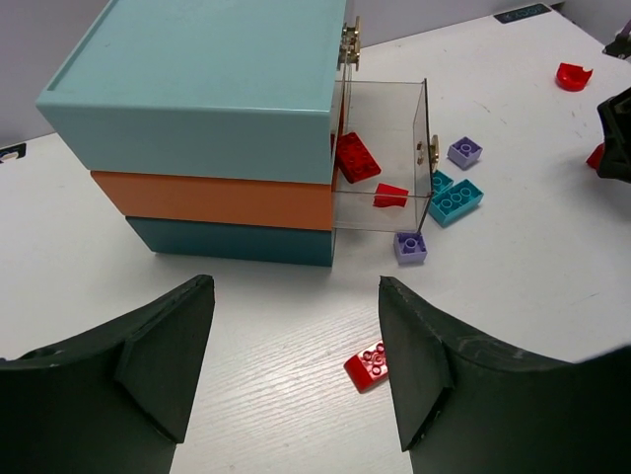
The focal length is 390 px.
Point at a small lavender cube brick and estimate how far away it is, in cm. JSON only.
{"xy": [465, 152], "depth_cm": 53.0}
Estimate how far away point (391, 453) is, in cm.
36.1
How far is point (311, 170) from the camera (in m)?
0.32
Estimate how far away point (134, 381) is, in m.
0.08
